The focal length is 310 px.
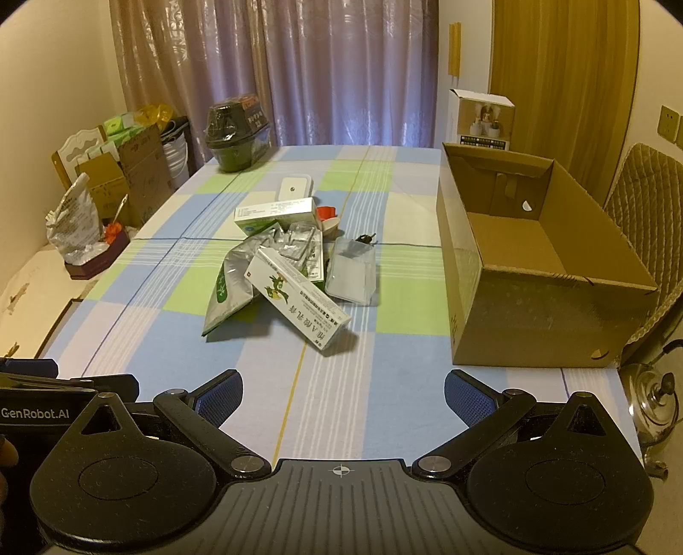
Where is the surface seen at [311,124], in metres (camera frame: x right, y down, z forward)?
(-0.152, -0.908, 1.518)

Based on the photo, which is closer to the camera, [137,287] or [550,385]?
[550,385]

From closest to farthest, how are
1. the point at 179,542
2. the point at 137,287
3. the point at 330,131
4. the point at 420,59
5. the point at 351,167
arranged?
the point at 179,542 → the point at 137,287 → the point at 351,167 → the point at 420,59 → the point at 330,131

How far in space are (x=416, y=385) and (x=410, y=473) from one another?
262 mm

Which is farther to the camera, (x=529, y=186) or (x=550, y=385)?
(x=529, y=186)

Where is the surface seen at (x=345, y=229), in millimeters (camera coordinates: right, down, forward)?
(8, -109, 512)

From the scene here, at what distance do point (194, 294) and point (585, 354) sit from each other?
0.500m

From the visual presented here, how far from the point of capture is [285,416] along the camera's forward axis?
0.288 m

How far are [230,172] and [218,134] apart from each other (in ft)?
0.365

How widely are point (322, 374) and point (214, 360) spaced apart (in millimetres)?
126

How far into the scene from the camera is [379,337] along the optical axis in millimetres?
352

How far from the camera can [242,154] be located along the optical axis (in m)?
0.691

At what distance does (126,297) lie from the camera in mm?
420

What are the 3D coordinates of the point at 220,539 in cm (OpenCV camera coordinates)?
(-1.9, 3.8, 3.6)

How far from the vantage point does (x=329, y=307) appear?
1.063 feet

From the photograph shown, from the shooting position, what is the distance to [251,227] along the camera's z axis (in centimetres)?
46.5

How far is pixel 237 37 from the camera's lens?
1137 millimetres

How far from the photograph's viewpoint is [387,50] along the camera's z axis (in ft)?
3.926

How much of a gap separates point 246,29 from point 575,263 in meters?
1.670

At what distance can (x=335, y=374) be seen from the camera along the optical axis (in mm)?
320

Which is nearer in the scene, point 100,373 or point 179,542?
point 179,542

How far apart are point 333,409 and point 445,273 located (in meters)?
0.233

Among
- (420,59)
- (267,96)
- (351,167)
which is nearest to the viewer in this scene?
(351,167)
